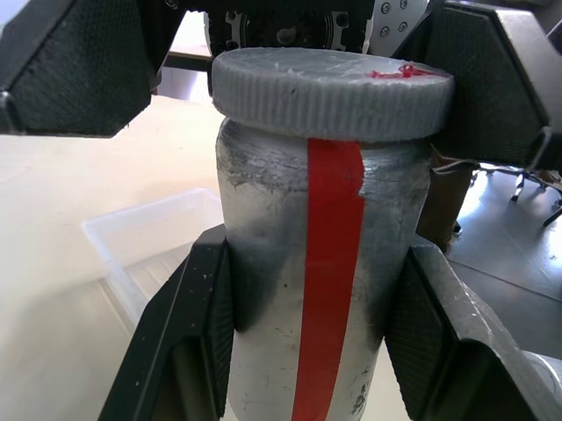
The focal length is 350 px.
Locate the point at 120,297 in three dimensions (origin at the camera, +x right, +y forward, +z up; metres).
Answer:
(-0.105, 0.225, -0.056)

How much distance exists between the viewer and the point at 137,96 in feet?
0.266

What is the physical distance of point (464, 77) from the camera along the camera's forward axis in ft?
0.212

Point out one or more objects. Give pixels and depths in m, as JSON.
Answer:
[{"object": "jar", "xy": [325, 289], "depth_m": 0.068}]

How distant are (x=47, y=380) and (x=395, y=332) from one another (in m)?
0.184

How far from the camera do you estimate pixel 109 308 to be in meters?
0.219

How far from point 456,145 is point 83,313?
0.230 m

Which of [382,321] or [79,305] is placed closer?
[382,321]

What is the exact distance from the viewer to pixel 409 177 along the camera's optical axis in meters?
0.063

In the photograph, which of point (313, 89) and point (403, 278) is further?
point (403, 278)

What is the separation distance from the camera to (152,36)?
0.085 metres

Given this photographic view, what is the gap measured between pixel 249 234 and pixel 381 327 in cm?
3.9

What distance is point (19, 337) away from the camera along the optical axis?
0.195 m

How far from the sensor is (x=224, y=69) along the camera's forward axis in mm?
61

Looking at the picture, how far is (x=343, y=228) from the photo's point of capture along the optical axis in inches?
2.47

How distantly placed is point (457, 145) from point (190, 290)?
0.187ft

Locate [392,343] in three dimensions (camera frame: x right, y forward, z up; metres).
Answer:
(0.026, 0.082, -0.031)

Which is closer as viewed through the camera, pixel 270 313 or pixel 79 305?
pixel 270 313
